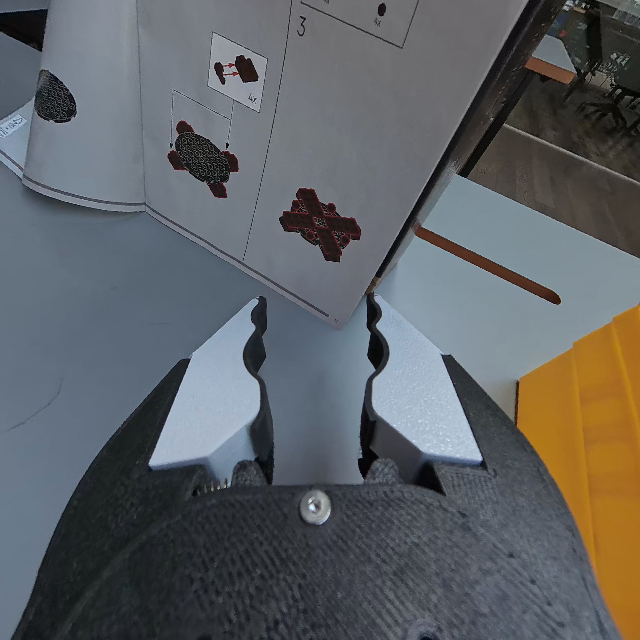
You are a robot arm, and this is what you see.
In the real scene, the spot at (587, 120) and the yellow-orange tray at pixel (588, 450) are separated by 5590 millimeters, point to point.
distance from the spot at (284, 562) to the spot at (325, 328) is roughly 166 millimeters
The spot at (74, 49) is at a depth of 160 millimeters.
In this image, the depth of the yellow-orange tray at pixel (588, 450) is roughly 134 millimeters.
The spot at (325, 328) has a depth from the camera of 206 millimeters.
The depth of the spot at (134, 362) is 165 millimeters.
